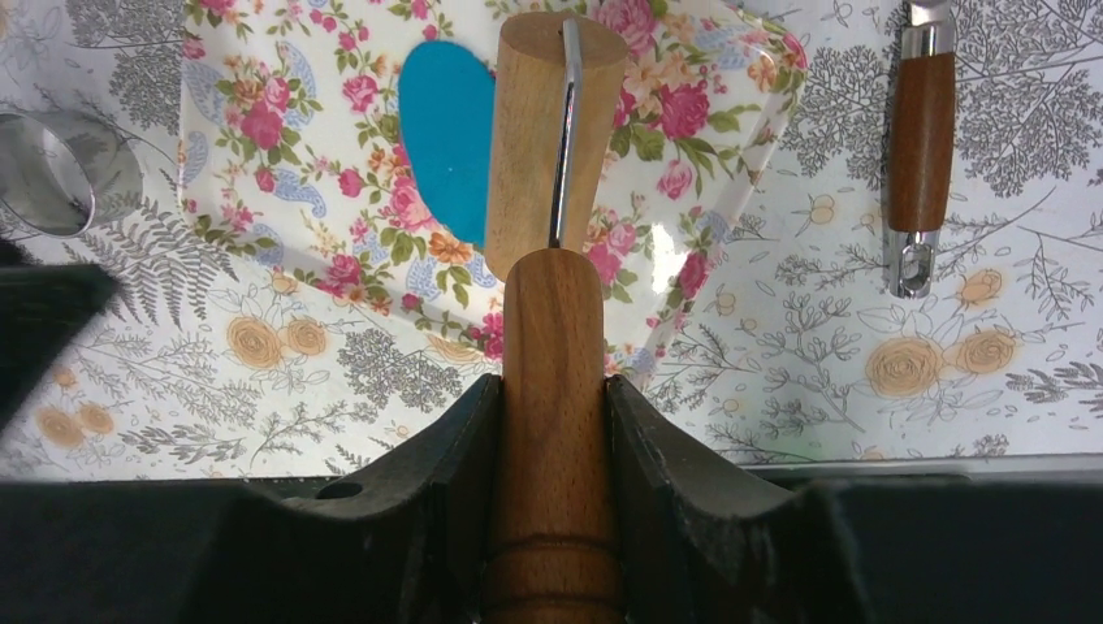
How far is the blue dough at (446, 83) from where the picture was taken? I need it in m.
0.286 metres.
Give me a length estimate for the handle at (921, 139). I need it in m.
0.076 metres.
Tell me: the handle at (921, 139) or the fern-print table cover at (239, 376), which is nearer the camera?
The handle.
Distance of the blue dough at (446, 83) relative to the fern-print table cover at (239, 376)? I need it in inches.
10.1 inches.
